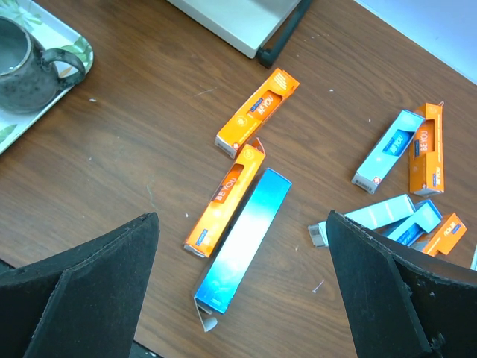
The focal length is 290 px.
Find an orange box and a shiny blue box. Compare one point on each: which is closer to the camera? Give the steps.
Orange box: pixel (280, 85), depth ≈ 45.7 cm
Shiny blue box: pixel (226, 272), depth ≈ 34.6 cm
Comparison: 34.6 < 45.7
Answer: shiny blue box
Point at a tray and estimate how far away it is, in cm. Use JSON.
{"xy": [48, 30], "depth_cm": 42.4}
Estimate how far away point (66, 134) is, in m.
0.396
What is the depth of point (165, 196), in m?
0.404
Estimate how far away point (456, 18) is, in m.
0.555
